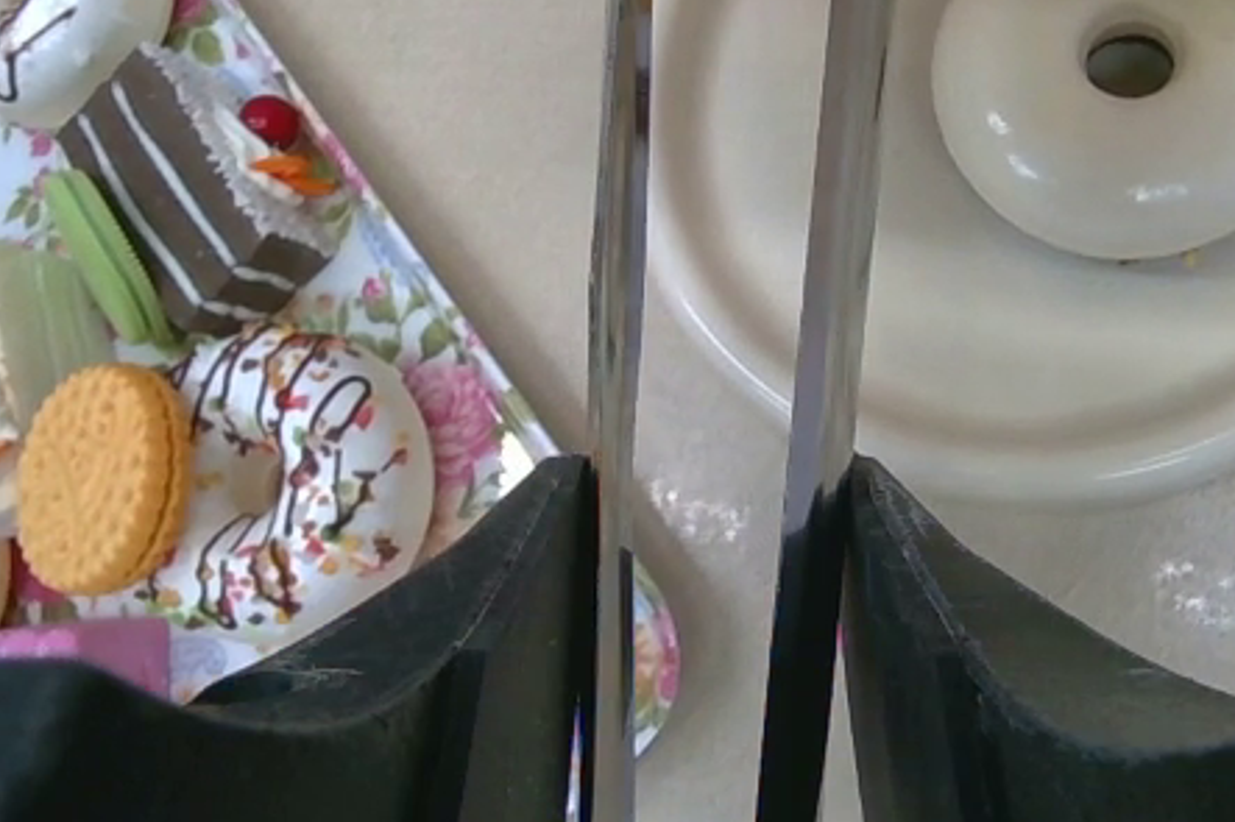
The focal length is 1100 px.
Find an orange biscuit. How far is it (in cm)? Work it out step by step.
Position in the image: (104, 458)
Edge pixels: (104, 366), (104, 592)
Size in the image = 592 − 366 = 226 px
Physical size ≈ 4.6 cm
Distance = focal length × physical size / size in the image = 1100 × 4.6 / 226 = 22.4 cm
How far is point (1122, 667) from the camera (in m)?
0.079
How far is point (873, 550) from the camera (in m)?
0.109
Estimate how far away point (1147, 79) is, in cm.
19.5
